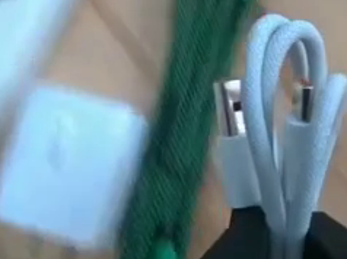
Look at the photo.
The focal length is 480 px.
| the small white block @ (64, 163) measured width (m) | 0.040 |
